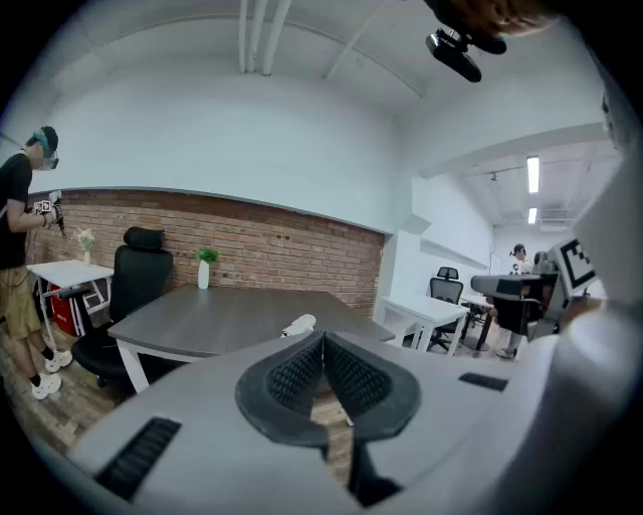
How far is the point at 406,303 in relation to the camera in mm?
1273

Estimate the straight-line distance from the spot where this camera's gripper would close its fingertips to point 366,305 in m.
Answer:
1.69

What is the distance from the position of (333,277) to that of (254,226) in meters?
0.84

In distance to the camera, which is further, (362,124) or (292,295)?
(362,124)

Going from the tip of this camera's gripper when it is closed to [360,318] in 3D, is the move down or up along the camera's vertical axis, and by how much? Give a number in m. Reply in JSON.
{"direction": "down", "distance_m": 0.319}

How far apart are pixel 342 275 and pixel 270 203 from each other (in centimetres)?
92.6

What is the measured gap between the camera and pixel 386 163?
1507 mm

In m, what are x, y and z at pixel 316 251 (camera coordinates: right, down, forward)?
(-0.037, -0.046, 1.374)

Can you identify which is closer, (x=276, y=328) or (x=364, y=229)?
(x=276, y=328)

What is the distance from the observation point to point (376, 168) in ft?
4.74

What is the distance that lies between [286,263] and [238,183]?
73.0cm

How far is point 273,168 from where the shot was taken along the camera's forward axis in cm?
105.0

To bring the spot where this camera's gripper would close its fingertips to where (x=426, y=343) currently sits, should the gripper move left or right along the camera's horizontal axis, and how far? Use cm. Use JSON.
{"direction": "right", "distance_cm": 80.1}

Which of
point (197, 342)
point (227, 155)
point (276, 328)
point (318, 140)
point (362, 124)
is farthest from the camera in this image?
point (362, 124)

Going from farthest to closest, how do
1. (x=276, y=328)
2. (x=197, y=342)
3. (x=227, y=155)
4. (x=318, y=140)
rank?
1. (x=318, y=140)
2. (x=227, y=155)
3. (x=276, y=328)
4. (x=197, y=342)

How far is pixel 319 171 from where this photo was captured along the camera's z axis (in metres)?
1.20

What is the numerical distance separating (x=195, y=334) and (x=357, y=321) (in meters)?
0.77

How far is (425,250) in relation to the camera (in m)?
2.08

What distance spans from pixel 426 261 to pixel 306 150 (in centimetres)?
224.3

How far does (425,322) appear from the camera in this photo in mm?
963

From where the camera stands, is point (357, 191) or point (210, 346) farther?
point (357, 191)

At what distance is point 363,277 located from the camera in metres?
1.60

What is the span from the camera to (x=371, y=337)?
0.64m

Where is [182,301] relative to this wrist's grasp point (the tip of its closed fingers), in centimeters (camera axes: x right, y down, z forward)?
(-77.5, 19.2, 53.9)

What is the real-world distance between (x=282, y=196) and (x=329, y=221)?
49.7 centimetres

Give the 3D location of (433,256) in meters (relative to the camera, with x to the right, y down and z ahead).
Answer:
(1.870, 0.001, 2.188)

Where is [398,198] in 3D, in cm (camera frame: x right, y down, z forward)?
(86.4, -65.2, 152.8)
